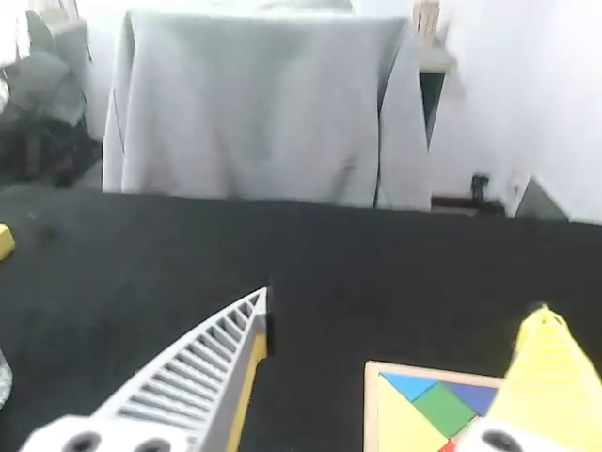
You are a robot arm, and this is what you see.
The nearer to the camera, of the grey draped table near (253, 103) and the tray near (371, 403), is the tray.
